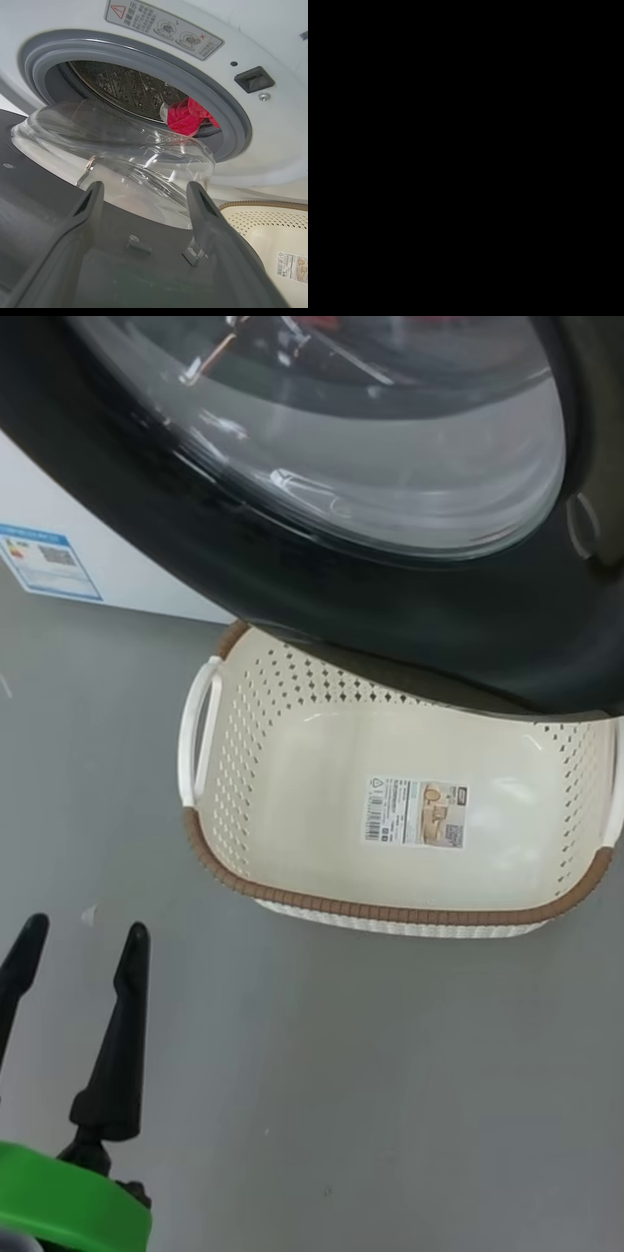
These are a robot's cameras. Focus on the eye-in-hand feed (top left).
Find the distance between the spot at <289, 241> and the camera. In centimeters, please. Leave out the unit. 48
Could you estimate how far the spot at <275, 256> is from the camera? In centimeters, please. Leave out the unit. 48
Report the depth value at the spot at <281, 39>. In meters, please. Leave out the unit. 0.14
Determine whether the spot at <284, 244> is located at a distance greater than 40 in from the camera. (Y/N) N
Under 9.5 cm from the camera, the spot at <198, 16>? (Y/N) N
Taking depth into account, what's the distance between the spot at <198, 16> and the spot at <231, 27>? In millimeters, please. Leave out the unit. 22
